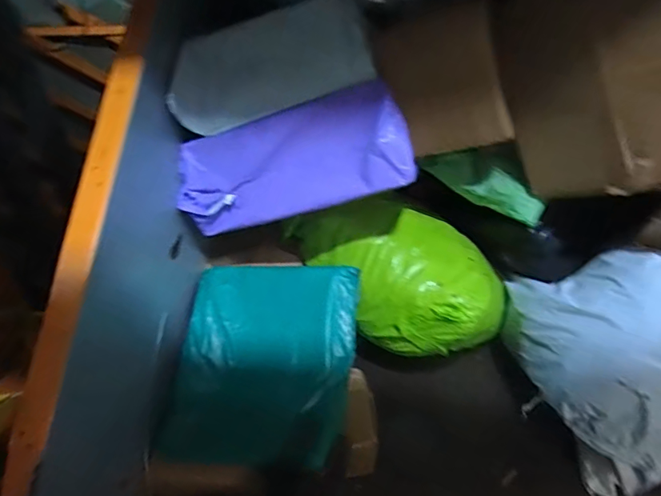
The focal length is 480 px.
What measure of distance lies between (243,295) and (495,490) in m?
0.42

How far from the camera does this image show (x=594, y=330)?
0.56 meters

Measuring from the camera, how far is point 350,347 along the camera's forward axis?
652mm

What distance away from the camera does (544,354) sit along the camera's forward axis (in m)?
0.61

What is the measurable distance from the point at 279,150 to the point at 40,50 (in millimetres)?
1626

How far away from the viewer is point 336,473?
0.48 meters

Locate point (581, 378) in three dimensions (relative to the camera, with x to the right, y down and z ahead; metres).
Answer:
(0.292, 0.151, 0.563)

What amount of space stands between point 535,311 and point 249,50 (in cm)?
49.9

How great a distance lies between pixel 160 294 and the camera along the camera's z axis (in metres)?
0.63

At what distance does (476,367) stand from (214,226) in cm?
46.4

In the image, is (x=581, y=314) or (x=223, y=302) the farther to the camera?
(x=223, y=302)

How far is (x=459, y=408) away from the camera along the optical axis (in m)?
0.72

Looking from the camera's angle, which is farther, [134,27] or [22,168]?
[22,168]

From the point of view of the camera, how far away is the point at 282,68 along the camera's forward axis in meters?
0.60

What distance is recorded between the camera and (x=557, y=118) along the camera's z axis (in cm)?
53.0

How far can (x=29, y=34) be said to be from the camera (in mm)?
1705

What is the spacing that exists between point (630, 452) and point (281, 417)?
404mm

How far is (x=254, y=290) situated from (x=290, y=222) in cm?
12.6

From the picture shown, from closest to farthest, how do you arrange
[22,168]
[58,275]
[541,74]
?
[58,275]
[541,74]
[22,168]

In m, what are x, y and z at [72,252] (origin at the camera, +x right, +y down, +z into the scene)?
(-0.253, 0.004, 0.475)

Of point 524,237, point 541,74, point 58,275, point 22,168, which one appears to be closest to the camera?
point 58,275

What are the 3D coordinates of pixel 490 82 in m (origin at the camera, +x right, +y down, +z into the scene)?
(0.179, -0.185, 0.542)

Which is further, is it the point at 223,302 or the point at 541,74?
the point at 223,302
